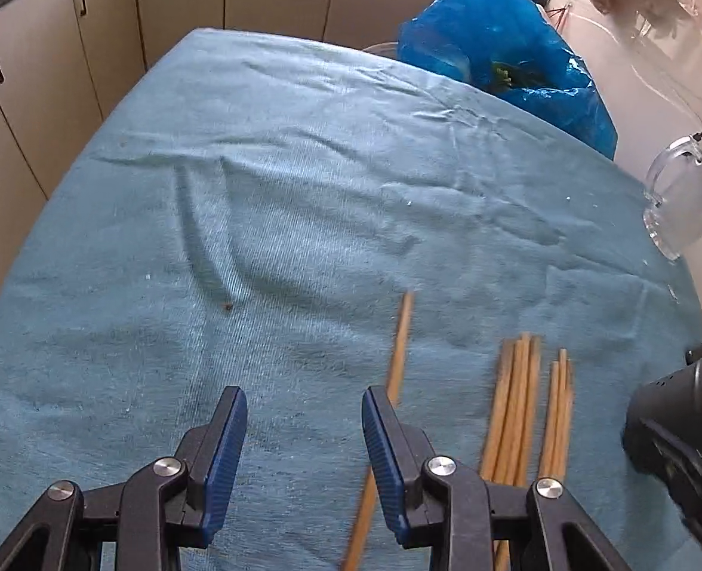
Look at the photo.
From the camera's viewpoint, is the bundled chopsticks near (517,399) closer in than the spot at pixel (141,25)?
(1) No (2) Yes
(2)
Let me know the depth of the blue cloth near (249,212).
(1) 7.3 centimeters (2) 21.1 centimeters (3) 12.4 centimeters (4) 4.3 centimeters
(2)
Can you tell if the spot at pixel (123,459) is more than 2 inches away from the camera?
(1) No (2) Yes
(2)
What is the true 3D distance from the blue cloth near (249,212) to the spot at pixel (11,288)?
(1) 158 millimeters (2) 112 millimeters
(1)
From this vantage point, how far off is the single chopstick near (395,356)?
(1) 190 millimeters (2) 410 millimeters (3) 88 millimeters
(1)
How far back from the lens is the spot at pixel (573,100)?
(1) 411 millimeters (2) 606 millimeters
(1)
